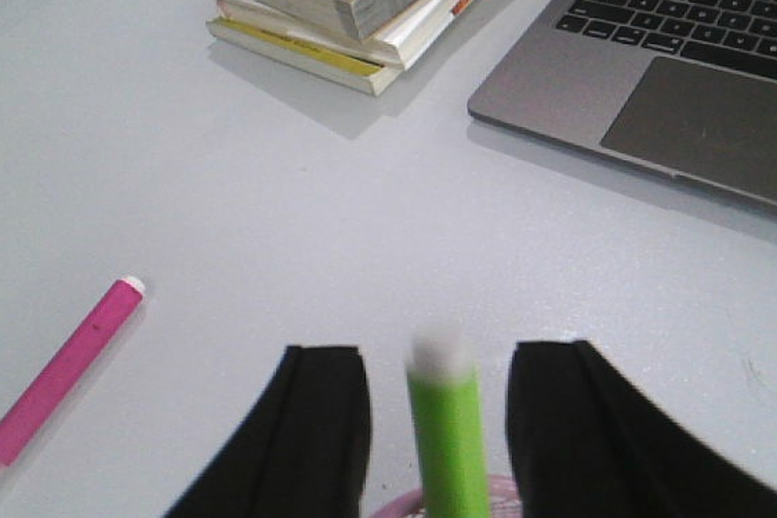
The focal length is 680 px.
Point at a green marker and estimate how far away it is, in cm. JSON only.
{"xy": [440, 351], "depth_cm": 30.9}
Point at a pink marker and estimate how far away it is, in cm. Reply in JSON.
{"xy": [90, 337], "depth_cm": 32.4}
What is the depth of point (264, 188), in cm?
39.6
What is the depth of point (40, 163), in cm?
43.5
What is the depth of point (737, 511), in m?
0.071
